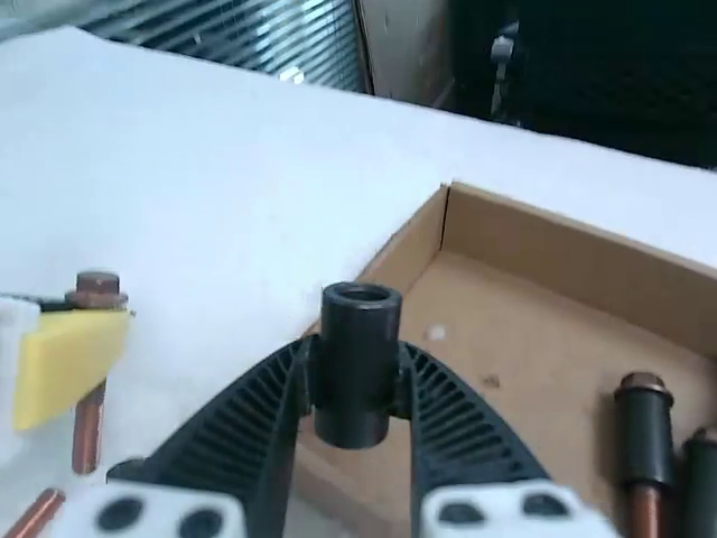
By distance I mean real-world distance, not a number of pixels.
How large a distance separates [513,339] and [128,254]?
226 mm

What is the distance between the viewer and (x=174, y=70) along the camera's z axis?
0.499 meters

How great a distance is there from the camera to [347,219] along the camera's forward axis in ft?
1.039

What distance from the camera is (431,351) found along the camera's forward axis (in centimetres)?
23.0

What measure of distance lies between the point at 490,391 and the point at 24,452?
0.201m

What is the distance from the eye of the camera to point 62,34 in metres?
0.594

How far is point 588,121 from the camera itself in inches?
24.50

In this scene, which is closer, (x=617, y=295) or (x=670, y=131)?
(x=617, y=295)

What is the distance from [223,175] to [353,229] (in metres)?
0.115

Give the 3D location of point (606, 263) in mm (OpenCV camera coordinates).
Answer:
(101, -2, 216)

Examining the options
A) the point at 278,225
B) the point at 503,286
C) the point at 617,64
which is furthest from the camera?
the point at 617,64

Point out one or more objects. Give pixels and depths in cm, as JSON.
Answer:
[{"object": "black sleeve", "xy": [359, 356], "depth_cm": 11.7}]

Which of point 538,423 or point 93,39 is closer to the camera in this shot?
point 538,423

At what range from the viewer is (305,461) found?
0.169 meters

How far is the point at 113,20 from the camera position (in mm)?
681

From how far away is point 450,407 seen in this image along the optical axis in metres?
0.100

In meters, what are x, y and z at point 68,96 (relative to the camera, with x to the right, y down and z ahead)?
(-0.278, -0.159, 0.468)

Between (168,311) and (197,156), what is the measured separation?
156mm
